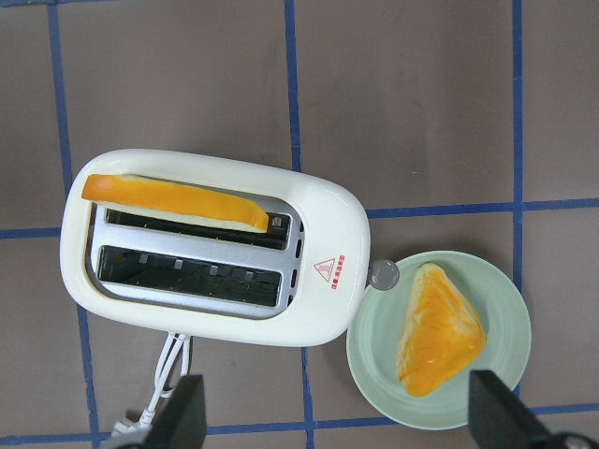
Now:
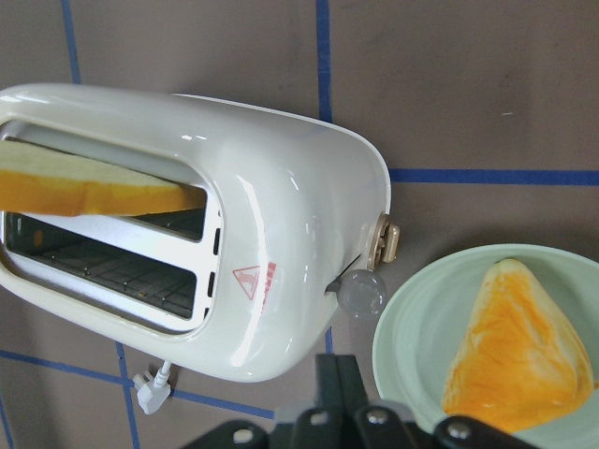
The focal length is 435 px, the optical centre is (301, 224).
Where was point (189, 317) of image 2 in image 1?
[274, 305]
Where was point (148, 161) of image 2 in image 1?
[247, 199]
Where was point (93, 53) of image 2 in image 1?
[86, 127]
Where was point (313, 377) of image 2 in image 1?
[291, 383]
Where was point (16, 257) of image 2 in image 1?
[108, 284]
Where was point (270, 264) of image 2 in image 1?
[341, 256]
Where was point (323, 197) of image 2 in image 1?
[362, 215]
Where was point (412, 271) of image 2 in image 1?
hidden
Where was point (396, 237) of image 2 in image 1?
hidden
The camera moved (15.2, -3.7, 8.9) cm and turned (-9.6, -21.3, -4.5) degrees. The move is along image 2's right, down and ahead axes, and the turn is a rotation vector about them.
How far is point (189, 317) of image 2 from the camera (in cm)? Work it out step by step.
Same point in image 1: (274, 305)
Lens distortion: small
Without the rotation = (274, 305) rotated by (9.6, 21.3, 4.5) degrees = (436, 237)
Parallax in x = 436 - 189 = 247 px
Pixels from centre = 436 - 301 = 135 px
Depth = (focal length * move right - pixels from centre * move ahead) / parallax = (435 * 15.2 - 135 * 8.9) / 247 = (6612 - 1201.5) / 247 = 5410.5 / 247 = 21.9 cm
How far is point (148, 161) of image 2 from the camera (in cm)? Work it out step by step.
Same point in image 1: (247, 199)
Lens distortion: small
Without the rotation = (247, 199) rotated by (9.6, 21.3, 4.5) degrees = (418, 124)
Parallax in x = 418 - 148 = 270 px
Pixels from centre = 418 - 301 = 117 px
Depth = (focal length * move right - pixels from centre * move ahead) / parallax = (435 * 15.2 - 117 * 8.9) / 270 = (6612 - 1041.3) / 270 = 5570.7 / 270 = 20.6 cm
